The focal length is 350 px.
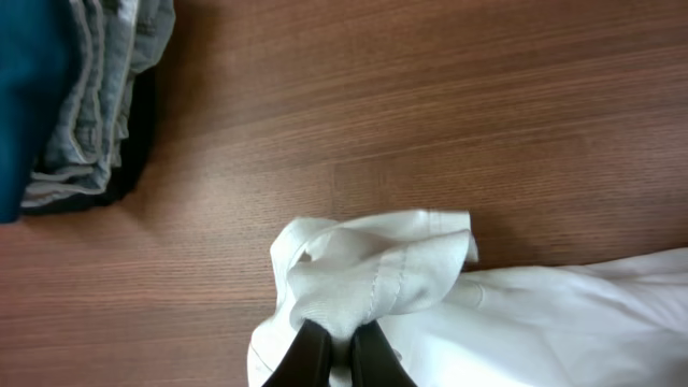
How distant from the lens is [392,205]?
250mm

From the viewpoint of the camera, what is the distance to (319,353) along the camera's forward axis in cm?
6.6

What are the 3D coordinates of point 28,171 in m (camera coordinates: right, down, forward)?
(-0.199, -0.014, 0.217)

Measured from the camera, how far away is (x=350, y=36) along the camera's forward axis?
0.888 ft

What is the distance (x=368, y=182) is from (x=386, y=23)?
0.405 feet

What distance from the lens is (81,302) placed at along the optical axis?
295 millimetres

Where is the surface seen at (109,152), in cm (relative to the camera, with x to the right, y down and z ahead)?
(-17.3, -3.1, 25.4)

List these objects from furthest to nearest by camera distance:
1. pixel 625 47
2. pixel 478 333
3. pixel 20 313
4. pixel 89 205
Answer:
pixel 20 313, pixel 89 205, pixel 625 47, pixel 478 333

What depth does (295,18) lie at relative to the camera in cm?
28.2

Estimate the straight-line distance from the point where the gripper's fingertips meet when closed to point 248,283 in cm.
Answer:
18.9

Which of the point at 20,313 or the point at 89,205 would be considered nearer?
the point at 89,205

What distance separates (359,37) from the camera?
0.883 feet

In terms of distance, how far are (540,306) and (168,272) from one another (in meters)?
0.273

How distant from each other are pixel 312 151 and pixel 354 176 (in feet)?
0.127

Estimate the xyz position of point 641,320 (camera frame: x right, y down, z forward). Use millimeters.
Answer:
(176, 75, 204)

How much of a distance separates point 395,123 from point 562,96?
114 millimetres

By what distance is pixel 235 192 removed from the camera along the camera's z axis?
0.277 m

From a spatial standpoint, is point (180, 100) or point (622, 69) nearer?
point (622, 69)

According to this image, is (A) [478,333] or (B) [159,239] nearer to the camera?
(A) [478,333]

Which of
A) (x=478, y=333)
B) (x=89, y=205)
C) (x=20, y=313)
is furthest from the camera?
(x=20, y=313)

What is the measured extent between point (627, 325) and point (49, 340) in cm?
43.5

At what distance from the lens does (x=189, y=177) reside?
286 millimetres

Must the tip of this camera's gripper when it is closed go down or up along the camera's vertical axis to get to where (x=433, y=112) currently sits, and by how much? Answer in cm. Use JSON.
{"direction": "up", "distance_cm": 9.3}

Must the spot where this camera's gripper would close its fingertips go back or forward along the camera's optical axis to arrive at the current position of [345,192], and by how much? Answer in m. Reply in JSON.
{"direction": "forward", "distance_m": 0.163}

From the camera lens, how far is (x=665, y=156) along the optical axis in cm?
21.8

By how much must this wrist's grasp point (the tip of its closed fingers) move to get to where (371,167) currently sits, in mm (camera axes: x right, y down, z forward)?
(21, -54, 161)

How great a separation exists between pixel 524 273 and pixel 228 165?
0.228 meters
